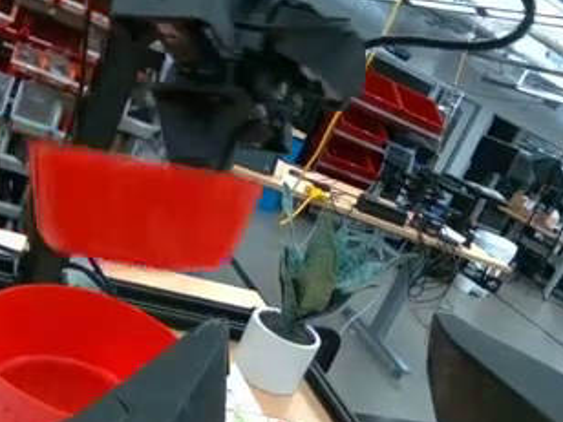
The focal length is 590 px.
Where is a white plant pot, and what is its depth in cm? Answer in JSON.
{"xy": [273, 360], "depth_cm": 73.1}
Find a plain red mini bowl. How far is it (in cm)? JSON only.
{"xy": [63, 342], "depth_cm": 35.0}
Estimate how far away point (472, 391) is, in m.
0.086
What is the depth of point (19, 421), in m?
0.257
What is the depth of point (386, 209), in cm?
285.7
